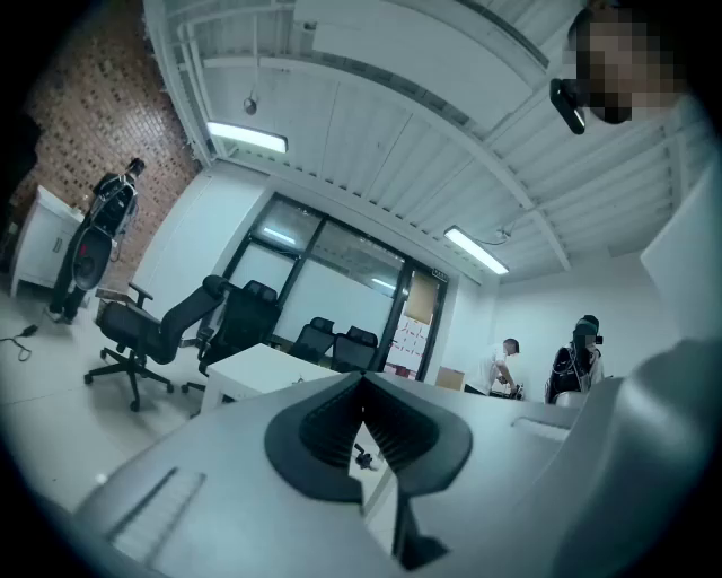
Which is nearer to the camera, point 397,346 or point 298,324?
point 298,324

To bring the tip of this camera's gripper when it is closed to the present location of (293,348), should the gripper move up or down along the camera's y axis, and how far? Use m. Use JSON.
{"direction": "down", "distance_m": 0.641}

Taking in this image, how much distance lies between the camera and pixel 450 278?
302.2 cm

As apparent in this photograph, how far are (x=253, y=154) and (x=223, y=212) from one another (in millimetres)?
1085

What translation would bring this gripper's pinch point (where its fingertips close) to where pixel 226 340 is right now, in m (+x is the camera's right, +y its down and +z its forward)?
(-1.108, 0.364, 1.031)

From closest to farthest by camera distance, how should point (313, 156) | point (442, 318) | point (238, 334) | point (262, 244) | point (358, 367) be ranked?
point (238, 334), point (358, 367), point (313, 156), point (262, 244), point (442, 318)

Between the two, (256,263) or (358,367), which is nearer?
(358,367)

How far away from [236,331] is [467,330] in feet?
10.556

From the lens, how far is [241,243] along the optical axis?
2115 mm

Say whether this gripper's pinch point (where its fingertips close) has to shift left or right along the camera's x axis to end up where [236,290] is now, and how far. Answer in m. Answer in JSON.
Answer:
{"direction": "left", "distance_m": 1.107}

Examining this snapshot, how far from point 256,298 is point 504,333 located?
346.6cm

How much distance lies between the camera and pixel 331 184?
2296mm

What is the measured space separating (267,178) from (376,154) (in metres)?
1.672

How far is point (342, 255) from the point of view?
2.597 metres

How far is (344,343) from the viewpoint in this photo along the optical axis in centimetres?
162.0

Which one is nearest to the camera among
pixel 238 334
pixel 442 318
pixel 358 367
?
pixel 238 334

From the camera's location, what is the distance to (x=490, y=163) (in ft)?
3.571

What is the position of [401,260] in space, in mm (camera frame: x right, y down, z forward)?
(690, -508, 2923)

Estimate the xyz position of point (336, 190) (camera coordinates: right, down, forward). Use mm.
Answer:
(-372, -1478, 2322)

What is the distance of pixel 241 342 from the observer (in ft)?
4.012

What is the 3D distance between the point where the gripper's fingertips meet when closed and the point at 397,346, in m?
2.621

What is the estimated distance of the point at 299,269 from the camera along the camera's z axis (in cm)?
231.9

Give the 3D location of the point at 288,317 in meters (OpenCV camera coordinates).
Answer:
(-0.984, 0.386, 2.165)

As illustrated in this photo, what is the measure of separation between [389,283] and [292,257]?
155.3 cm

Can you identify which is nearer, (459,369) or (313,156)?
(313,156)

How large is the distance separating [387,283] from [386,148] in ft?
6.192

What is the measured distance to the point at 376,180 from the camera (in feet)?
6.512
